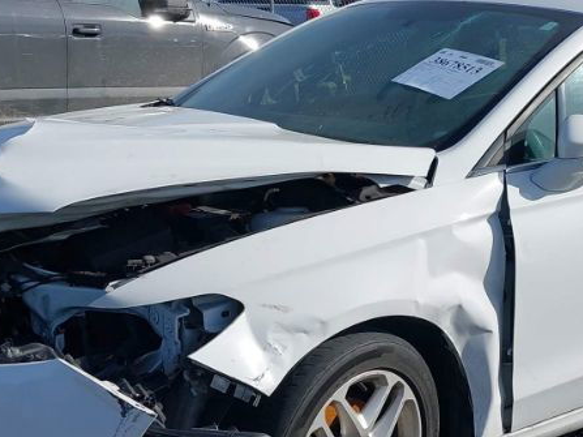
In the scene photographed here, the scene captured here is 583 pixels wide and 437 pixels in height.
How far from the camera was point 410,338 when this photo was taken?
130 inches

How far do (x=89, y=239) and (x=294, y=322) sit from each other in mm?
741

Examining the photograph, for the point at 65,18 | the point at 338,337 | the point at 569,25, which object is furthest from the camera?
the point at 65,18

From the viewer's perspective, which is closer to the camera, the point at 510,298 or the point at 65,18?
the point at 510,298

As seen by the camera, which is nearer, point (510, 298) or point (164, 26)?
point (510, 298)

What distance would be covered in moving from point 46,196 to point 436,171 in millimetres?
1129

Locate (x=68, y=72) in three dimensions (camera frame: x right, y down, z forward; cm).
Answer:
(-161, -106, 842)

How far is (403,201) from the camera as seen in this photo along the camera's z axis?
3.26m

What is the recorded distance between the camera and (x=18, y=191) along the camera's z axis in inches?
118

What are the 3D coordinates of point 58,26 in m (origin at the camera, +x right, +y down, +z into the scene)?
(-1.66, -1.37, 8.33)

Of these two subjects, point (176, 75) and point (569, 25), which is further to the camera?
point (176, 75)

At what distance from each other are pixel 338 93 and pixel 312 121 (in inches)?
7.9

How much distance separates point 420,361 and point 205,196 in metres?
0.84

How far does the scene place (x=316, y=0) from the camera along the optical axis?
19562mm

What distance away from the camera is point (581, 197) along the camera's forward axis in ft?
11.7

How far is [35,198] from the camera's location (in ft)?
9.76

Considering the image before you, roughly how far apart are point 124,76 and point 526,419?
229 inches

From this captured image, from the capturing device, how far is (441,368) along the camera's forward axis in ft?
11.0

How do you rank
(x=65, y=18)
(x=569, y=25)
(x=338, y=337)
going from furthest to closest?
(x=65, y=18), (x=569, y=25), (x=338, y=337)

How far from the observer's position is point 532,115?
141 inches

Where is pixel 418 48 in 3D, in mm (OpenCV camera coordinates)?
(462, -617, 4103)

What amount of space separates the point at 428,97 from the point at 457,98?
0.12 m

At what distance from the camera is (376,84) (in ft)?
13.2
